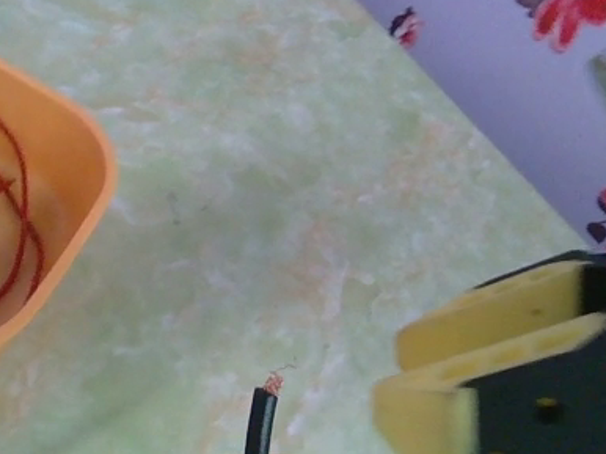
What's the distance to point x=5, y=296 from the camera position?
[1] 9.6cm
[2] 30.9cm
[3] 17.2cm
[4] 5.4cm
[2]
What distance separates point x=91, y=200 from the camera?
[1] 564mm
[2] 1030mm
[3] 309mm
[3]
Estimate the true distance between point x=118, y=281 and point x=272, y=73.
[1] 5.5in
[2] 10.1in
[2]
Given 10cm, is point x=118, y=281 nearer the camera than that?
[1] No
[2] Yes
[1]
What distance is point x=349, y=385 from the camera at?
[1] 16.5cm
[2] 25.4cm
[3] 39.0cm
[3]
